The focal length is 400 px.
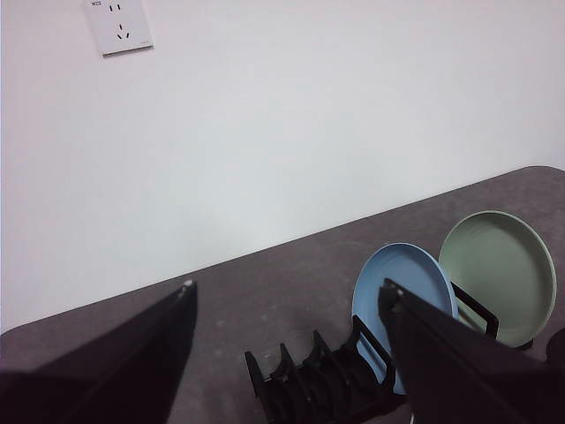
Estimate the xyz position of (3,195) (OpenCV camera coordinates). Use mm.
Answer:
(-510, -30, 717)

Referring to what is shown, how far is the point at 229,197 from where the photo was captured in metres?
0.86

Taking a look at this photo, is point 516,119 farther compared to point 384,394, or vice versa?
point 516,119

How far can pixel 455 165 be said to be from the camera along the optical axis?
1012mm

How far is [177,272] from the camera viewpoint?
0.89 metres

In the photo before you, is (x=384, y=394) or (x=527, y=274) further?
(x=527, y=274)

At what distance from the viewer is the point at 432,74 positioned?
2.900 feet

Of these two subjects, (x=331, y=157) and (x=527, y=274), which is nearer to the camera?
(x=527, y=274)

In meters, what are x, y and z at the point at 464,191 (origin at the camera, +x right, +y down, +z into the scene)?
(0.445, -0.054, 1.021)

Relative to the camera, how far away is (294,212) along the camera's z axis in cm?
92.6

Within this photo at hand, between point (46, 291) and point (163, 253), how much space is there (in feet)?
0.77

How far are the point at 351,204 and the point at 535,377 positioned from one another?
91.2cm

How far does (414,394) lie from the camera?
0.11 meters

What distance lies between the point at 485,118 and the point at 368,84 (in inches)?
13.35

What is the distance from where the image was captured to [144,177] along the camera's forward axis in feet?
2.57

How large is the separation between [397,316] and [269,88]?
730 millimetres

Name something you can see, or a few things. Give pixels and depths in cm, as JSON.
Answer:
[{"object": "rack", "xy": [309, 372], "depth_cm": 58.1}]

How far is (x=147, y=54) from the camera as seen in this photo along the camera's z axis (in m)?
0.70
